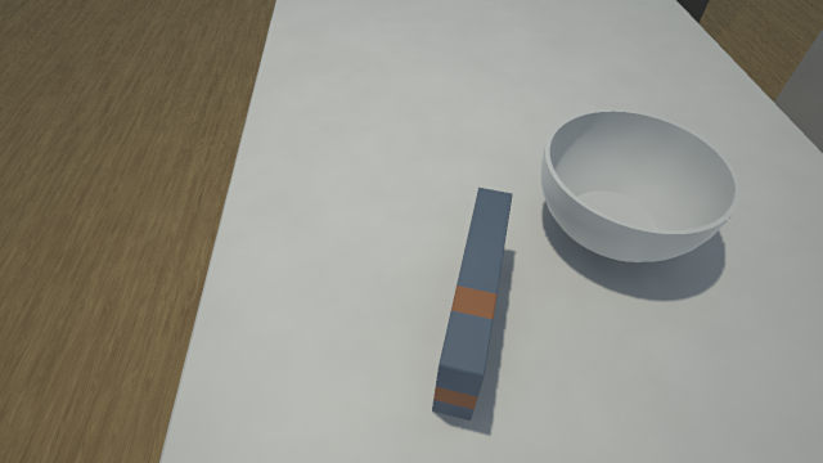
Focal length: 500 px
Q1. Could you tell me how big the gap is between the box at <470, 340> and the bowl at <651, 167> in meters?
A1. 0.029 m

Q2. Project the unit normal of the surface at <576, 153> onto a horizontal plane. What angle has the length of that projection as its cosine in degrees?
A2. 26 deg

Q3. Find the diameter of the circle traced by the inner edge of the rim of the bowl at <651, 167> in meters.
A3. 0.124 m

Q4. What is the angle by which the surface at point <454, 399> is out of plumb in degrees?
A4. 0 deg

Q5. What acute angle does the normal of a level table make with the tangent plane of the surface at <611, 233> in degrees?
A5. 4 deg

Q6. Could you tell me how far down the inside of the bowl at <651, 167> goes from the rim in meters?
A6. 0.059 m

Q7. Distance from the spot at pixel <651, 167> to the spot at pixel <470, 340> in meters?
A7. 0.242 m

